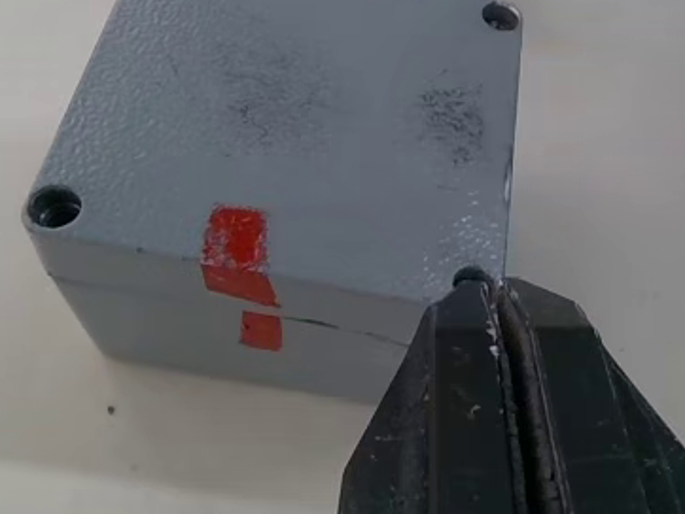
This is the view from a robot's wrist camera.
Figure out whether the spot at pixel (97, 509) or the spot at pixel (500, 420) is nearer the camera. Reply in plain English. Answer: The spot at pixel (500, 420) is the nearer one.
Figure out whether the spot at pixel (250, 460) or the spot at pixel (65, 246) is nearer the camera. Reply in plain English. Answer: The spot at pixel (65, 246) is the nearer one.
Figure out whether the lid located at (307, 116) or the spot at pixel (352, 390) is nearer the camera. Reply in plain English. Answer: The lid located at (307, 116) is the nearer one.
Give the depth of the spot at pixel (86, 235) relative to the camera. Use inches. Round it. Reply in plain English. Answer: Around 4 in.
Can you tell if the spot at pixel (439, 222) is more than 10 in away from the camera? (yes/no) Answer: no
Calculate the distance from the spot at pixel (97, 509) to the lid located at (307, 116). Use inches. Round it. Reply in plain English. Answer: approx 3 in
